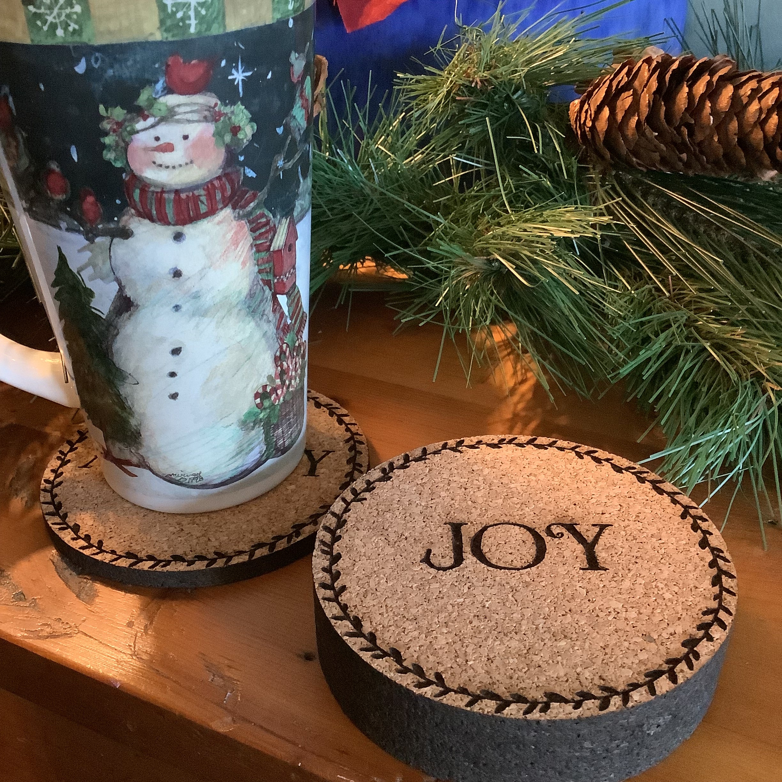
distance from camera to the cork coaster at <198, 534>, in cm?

About 34.9 cm

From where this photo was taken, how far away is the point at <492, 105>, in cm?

About 42.7 cm

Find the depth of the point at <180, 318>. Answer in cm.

About 31.3 cm

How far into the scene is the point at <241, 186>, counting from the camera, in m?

About 0.299 m

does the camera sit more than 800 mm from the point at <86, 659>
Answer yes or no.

No

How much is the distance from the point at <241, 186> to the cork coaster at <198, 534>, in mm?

About 110 mm

